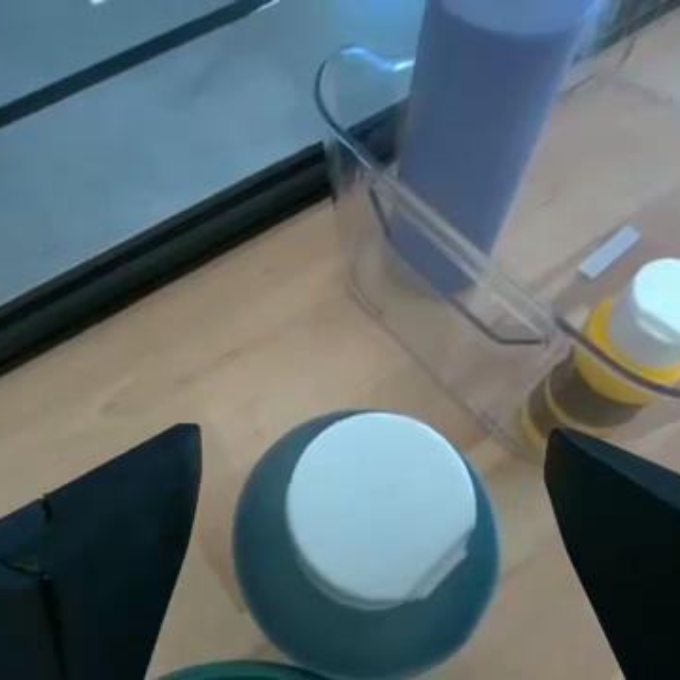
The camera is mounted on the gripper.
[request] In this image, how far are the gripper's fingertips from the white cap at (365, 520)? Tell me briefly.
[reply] 2.4 cm.
